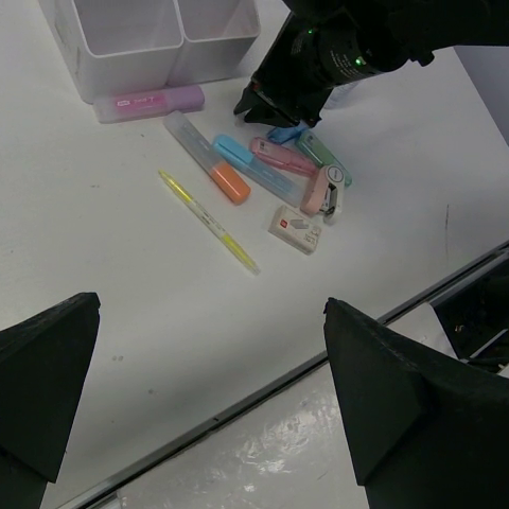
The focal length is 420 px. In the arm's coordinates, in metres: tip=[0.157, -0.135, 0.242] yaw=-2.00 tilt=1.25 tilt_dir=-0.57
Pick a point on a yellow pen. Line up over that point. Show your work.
Yellow pen: pixel (175, 186)
Where the gripper would land: (110, 361)
Error right in the image ≈ 0.047 m
Error up in the image ≈ 0.174 m
Image right, in the arm's axes = (cos(yaw), sin(yaw)) = (cos(-2.00), sin(-2.00)) = (-0.416, -0.909)
Image up, in the arm's axes = (-sin(yaw), cos(yaw)) = (0.909, -0.416)
Move = error right × image right + error up × image up = 0.047 × (-0.416, -0.909) + 0.174 × (0.909, -0.416) = (0.139, -0.115) m
Goal = tip + move = (0.157, -0.135) + (0.139, -0.115) = (0.296, -0.250) m
Length of the move = √(0.139² + (-0.115)²) = 0.180 m
Lined up to begin with (within 0.02 m)? 0.180 ≥ 0.02, so no
